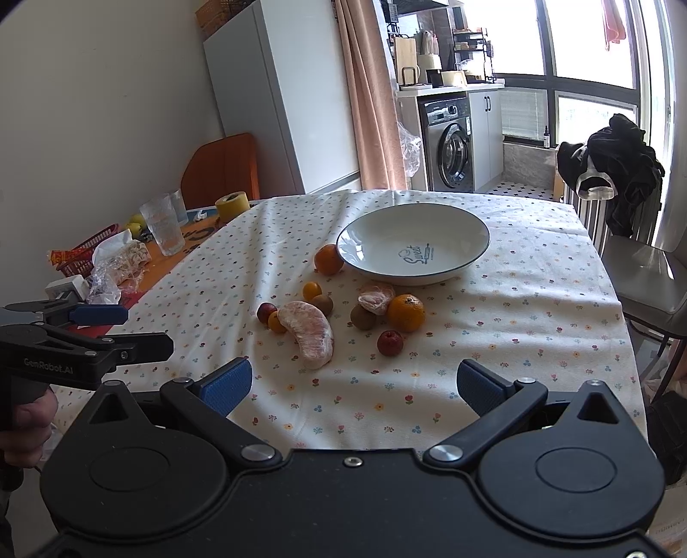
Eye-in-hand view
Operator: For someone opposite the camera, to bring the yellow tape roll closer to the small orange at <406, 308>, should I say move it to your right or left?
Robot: left
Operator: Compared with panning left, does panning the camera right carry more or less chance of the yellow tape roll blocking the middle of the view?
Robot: less
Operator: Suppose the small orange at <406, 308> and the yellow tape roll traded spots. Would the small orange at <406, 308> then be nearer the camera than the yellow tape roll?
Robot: no
